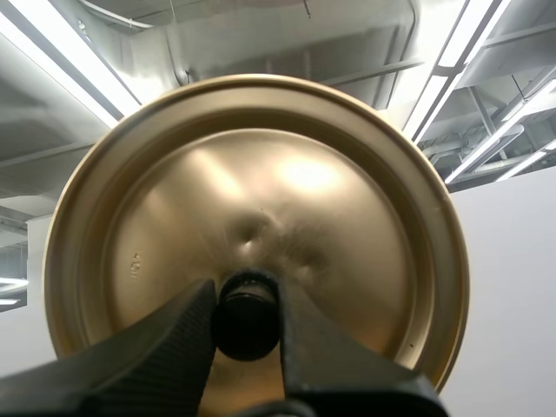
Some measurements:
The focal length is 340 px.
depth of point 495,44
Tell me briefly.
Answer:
In this image, the depth of point 495,44 is roughly 2.21 m.
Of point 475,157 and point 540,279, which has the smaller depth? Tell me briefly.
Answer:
For point 475,157 versus point 540,279, closer to the camera is point 540,279.
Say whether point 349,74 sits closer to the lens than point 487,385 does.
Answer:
no
